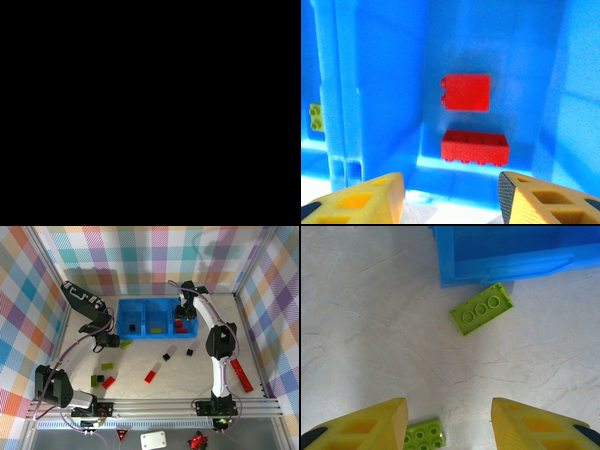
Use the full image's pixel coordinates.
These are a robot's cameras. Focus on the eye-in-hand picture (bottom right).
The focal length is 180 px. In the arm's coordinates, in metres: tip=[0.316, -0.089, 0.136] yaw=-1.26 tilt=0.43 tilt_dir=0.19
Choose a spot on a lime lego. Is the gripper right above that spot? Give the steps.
Lime lego: pixel (481, 309)
Where the gripper would land: (442, 366)
Offset right in the picture ≈ 0.042 m
Offset up in the picture ≈ 0.064 m
Picture right, in the arm's axes = (cos(yaw), sin(yaw)) = (cos(-1.26), sin(-1.26)) = (0.306, -0.952)
Picture up, in the arm's axes = (-sin(yaw), cos(yaw)) = (0.952, 0.306)
Move = offset right · picture right + offset up · picture up = 0.042 · (0.306, -0.952) + 0.064 · (0.952, 0.306) = (0.074, -0.020) m
Target = tip + move = (0.316, -0.089) + (0.074, -0.020) = (0.390, -0.109) m
Length of the move = √(0.074² + (-0.020)²) = 0.077 m
Lined up (within 0.02 m)? 0.077 ≥ 0.02, so no
